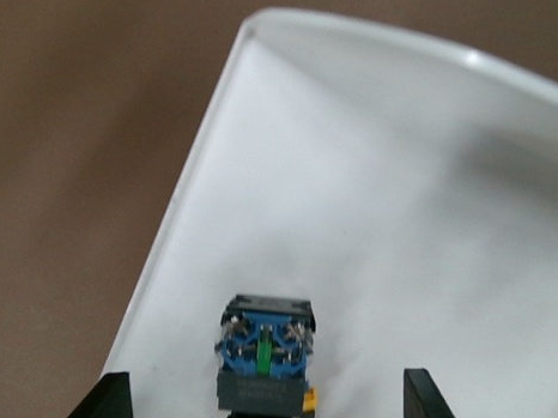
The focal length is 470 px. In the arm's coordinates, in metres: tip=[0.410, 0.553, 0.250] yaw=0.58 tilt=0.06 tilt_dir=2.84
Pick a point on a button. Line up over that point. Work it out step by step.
Button: pixel (262, 358)
Spot straight below the gripper: (273, 354)
Error right in the picture ≈ -0.004 m
Error up in the picture ≈ -0.002 m
Picture right, in the arm's axes = (cos(yaw), sin(yaw)) = (cos(0.58), sin(0.58)) = (0.836, 0.548)
Picture up, in the arm's axes = (-sin(yaw), cos(yaw)) = (-0.548, 0.836)
Move = error right × picture right + error up × picture up = -0.004 × (0.836, 0.548) + (-0.002) × (-0.548, 0.836) = (-0.002, -0.004) m
New position = tip + move = (0.410, 0.553) + (-0.002, -0.004) = (0.408, 0.549) m
Distance to move = √((-0.002)² + (-0.004)²) = 0.004 m
Lined up to begin with (within 0.02 m)? 0.004 < 0.02, so yes
